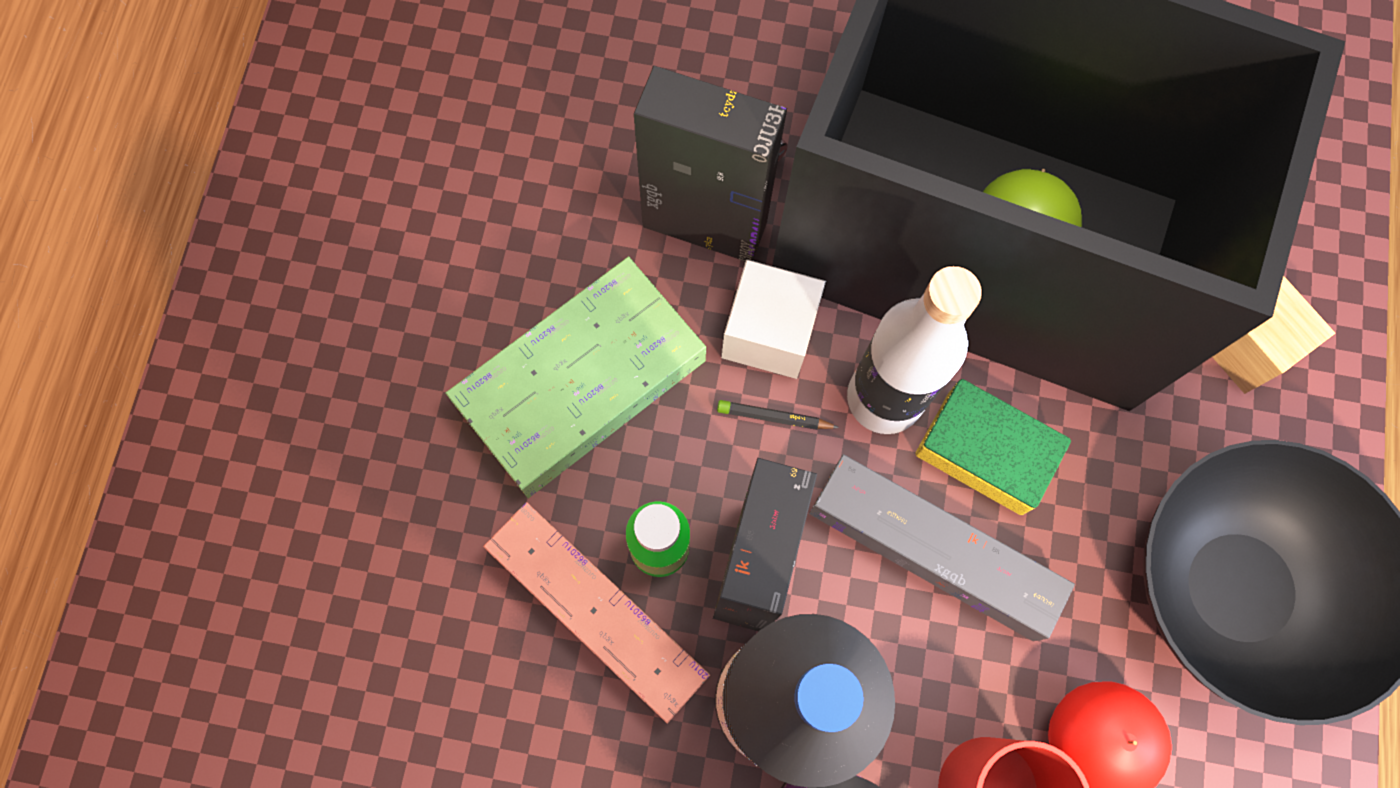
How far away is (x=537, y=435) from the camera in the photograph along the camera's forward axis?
82.2 cm

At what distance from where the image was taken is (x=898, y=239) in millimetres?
750

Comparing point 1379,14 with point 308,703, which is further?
point 1379,14

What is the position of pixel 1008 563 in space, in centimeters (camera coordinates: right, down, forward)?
(22.1, 12.1, 80.1)

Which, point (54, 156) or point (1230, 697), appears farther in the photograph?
point (1230, 697)

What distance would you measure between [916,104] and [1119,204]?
0.608 feet

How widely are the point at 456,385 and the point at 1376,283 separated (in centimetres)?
73.7

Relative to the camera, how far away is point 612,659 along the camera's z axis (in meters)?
0.78

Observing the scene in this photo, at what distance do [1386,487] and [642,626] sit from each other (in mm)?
1193

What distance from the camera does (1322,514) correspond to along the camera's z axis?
2.710ft

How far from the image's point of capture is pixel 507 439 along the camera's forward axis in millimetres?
821

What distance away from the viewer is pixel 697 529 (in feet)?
2.77

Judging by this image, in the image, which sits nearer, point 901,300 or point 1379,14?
point 901,300

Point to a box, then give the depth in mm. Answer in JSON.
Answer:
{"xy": [706, 162], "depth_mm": 763}

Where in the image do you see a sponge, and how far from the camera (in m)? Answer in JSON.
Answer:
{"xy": [993, 447], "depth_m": 0.825}

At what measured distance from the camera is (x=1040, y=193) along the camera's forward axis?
83.0 cm

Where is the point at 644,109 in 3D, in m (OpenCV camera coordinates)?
(-0.036, -0.187, 0.734)

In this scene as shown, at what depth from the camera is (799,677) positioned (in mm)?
532

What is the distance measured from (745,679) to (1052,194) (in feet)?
1.50
